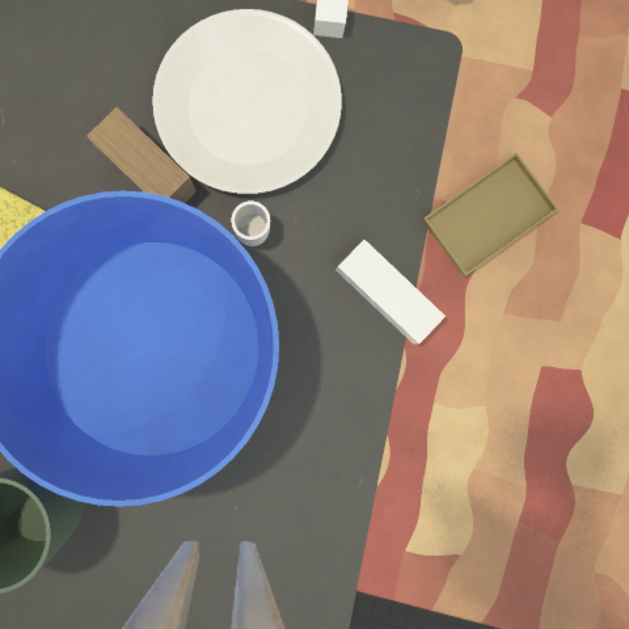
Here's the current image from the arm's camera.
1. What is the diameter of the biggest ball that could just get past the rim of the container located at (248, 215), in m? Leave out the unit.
0.028
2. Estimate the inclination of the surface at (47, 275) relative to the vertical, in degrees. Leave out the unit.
9
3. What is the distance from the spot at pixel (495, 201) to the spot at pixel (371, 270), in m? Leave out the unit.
0.136
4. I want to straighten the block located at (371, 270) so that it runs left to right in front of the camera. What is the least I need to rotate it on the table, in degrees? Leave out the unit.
44
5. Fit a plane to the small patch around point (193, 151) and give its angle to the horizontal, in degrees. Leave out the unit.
26
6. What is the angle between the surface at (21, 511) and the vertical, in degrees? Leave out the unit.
90
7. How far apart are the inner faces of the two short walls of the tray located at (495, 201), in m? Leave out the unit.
0.100
